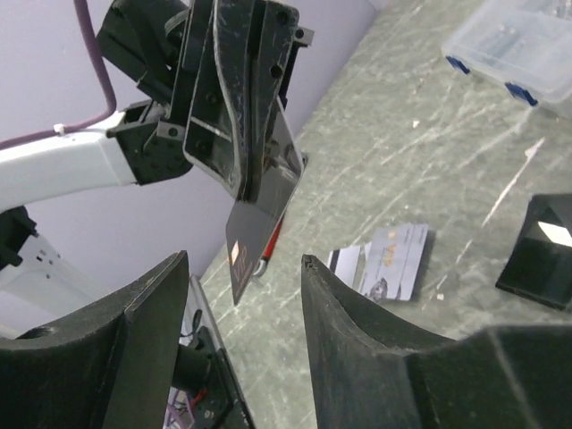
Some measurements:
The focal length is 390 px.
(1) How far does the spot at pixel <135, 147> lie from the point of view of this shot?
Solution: approx. 330 mm
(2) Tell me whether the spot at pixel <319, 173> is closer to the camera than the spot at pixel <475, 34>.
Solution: no
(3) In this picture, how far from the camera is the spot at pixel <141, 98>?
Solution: approx. 710 mm
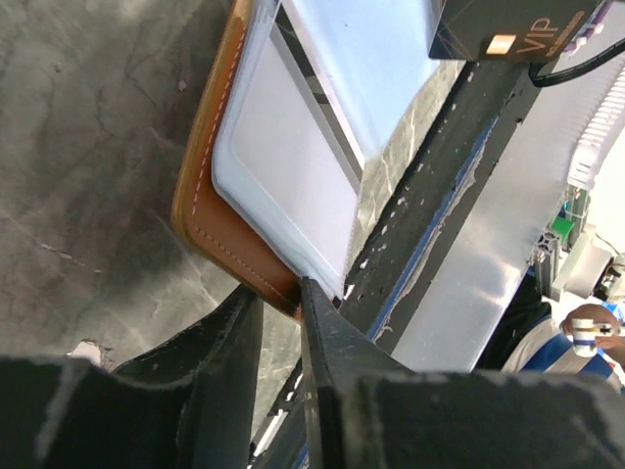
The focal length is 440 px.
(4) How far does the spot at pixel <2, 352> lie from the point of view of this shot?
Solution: approx. 114 mm
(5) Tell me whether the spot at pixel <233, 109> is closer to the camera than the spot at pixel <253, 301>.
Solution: yes
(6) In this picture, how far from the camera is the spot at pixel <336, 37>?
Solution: approx. 144 mm
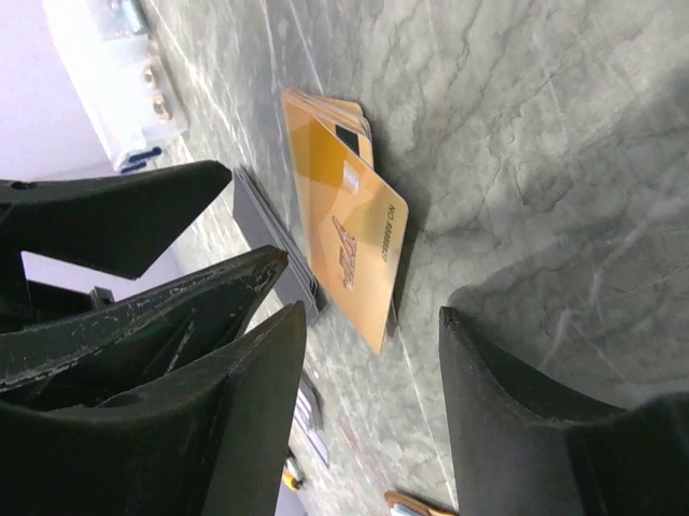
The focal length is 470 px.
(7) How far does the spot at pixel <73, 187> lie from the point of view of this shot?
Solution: approx. 211 mm
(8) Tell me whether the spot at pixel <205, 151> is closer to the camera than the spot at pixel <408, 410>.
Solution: no
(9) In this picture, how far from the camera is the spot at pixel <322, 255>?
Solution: approx. 202 mm
